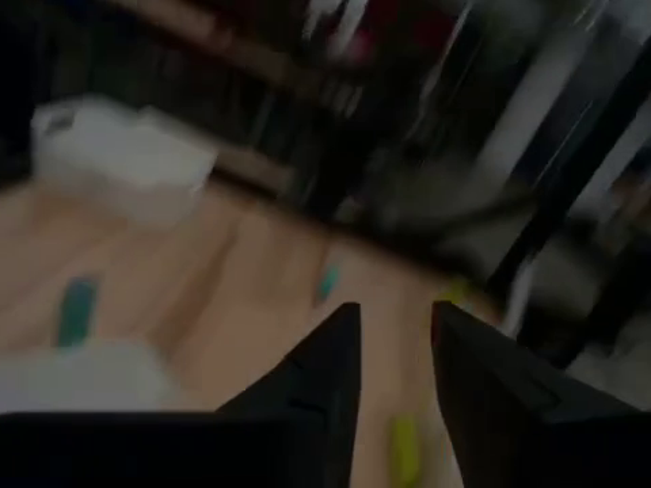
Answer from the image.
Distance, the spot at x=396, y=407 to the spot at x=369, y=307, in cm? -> 17.5
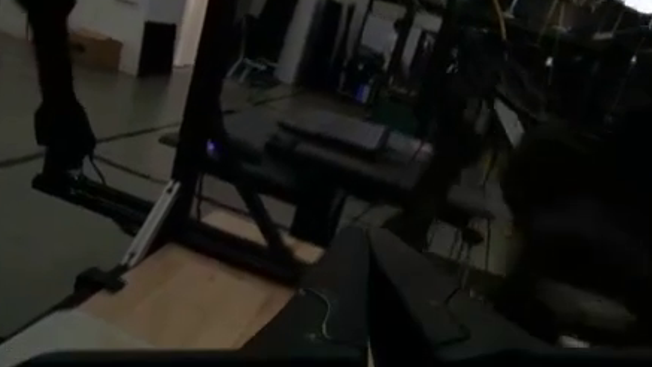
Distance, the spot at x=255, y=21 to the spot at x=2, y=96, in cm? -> 272.8
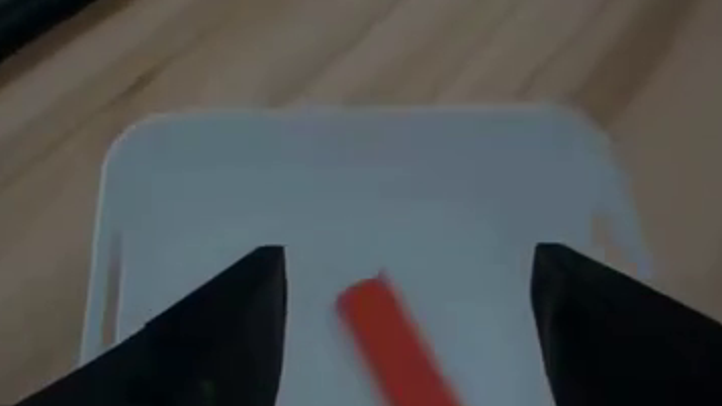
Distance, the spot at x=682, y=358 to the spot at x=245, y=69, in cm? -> 32.7
